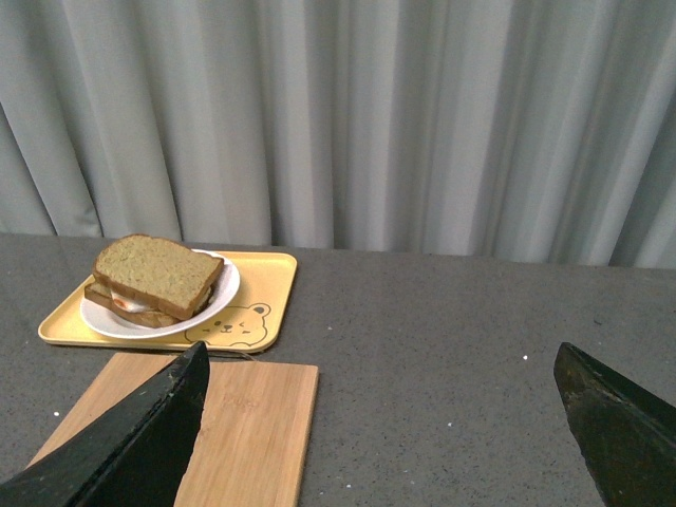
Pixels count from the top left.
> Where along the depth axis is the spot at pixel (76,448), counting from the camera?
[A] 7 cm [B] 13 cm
A
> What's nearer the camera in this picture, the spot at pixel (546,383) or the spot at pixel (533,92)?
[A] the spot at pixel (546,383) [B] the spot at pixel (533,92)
A
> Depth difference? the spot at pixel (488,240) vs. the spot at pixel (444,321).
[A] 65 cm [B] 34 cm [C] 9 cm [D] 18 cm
D
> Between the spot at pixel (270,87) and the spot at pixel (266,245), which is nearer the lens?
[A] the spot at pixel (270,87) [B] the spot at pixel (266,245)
A
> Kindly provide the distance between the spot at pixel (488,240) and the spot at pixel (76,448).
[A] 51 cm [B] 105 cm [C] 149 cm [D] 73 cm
D
